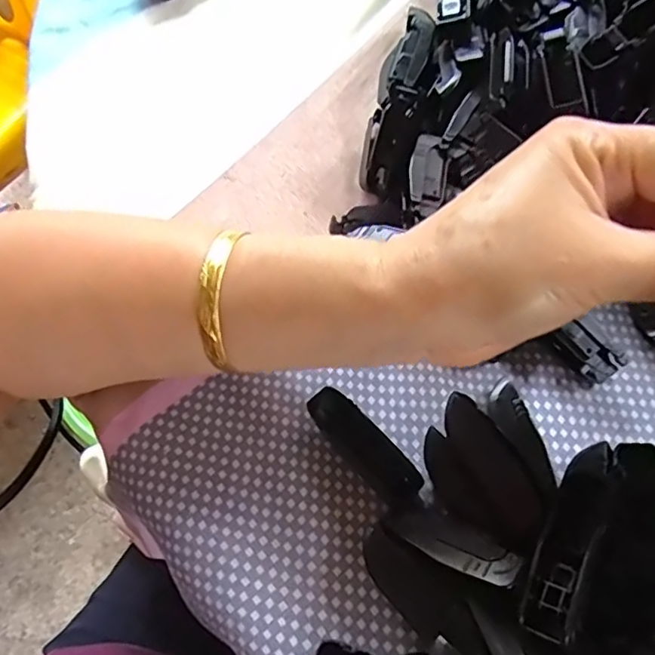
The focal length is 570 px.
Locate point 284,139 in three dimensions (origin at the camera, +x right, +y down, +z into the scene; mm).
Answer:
(-24, -102, 310)

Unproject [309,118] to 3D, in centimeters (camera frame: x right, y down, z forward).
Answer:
(-1.0, -11.6, 31.6)

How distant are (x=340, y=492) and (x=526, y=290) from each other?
0.391 ft

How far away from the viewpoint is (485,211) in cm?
16.4

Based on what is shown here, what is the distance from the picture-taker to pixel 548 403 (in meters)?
0.246

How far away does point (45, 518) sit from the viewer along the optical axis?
1.021 metres

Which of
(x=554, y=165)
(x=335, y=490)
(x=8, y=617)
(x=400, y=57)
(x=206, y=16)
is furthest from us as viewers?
(x=8, y=617)

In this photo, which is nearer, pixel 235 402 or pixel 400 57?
pixel 235 402

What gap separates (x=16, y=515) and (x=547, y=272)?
1111 millimetres

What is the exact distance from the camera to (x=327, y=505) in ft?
0.760

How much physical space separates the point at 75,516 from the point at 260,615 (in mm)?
939

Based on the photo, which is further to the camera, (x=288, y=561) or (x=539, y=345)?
(x=539, y=345)

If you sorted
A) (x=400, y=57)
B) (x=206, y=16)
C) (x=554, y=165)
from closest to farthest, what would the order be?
(x=554, y=165), (x=400, y=57), (x=206, y=16)

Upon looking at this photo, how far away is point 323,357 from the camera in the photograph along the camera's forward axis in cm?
20.1

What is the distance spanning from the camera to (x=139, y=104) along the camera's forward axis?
39.8cm

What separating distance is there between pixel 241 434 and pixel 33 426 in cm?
103.0

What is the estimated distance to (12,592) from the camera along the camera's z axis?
97.0 centimetres

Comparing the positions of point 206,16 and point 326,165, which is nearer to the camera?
point 326,165

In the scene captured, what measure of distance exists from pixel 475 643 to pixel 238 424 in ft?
0.398

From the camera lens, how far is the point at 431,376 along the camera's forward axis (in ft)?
0.820

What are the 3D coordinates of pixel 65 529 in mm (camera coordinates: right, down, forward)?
(-463, 356, 1012)

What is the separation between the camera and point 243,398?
0.823 ft

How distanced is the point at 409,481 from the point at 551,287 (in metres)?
0.104
